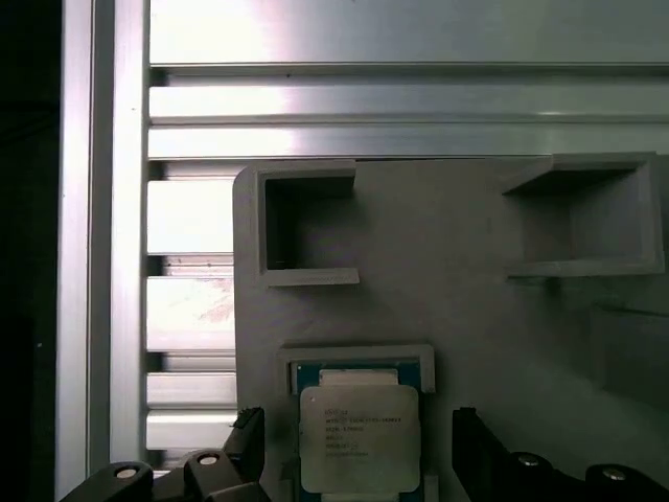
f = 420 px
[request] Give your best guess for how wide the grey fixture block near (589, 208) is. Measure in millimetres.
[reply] 46 millimetres wide.
